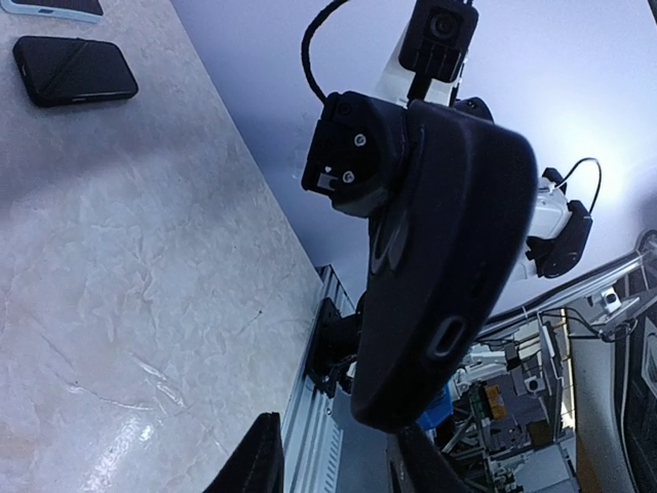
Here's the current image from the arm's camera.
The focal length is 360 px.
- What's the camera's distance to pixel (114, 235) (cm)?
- It's 26.3 cm away.
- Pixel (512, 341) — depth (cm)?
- Approximately 75.7 cm.
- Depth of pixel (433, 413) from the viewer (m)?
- Its depth is about 0.804 m.
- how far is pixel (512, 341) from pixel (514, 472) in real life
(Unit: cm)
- Somewhere around 304.9 cm.
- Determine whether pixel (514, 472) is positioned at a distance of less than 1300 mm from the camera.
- No
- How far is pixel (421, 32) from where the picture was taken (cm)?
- Roughly 17.1 cm.
